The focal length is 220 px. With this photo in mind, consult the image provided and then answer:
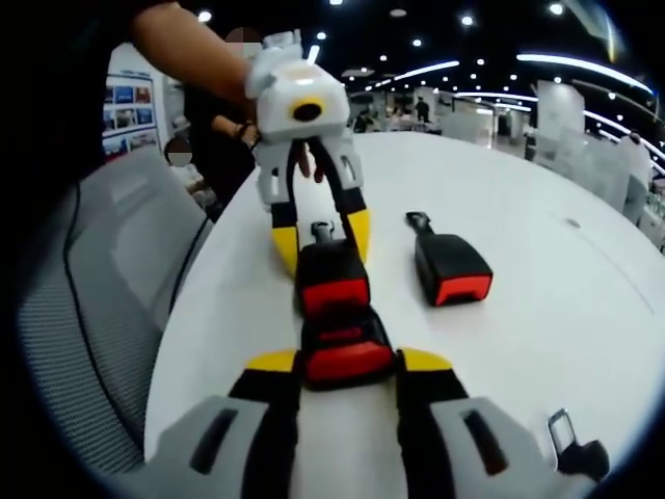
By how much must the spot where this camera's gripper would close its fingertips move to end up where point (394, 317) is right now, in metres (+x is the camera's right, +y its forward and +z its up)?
(0.035, 0.026, 0.017)

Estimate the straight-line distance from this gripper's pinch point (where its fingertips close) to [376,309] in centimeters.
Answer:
4.7

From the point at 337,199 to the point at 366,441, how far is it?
0.606ft

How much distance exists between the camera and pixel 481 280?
13.5 centimetres

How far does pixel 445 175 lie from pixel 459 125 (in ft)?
4.832

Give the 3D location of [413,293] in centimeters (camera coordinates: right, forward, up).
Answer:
(5.9, 16.8, -3.1)

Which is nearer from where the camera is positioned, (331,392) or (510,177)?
(331,392)

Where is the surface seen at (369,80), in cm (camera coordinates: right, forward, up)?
(76.9, 435.9, 454.7)

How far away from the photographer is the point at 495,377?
0.318 ft

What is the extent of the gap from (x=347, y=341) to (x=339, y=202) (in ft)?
0.410

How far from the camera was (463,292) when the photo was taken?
140 millimetres

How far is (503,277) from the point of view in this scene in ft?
0.548

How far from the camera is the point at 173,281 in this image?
0.678ft

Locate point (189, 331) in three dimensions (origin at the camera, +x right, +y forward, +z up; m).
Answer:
(-0.130, 0.149, -0.066)

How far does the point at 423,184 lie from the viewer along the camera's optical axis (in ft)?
1.255

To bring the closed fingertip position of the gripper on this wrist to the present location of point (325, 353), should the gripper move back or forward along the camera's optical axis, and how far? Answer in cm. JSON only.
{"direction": "back", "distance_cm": 2.4}

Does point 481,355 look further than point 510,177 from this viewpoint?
No

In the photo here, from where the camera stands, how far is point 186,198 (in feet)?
0.931

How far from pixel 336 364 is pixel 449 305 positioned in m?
0.103

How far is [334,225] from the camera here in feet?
0.886

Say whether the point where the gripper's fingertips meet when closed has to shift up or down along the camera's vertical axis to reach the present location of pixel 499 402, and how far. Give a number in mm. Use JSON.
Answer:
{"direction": "down", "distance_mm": 27}

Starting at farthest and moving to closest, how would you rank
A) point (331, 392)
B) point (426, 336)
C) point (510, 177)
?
1. point (510, 177)
2. point (426, 336)
3. point (331, 392)

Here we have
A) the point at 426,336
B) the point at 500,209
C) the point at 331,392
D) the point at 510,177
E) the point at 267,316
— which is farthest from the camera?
the point at 510,177

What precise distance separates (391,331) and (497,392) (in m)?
0.087

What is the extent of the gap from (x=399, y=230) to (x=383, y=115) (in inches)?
225.01

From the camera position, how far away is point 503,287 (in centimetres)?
15.7
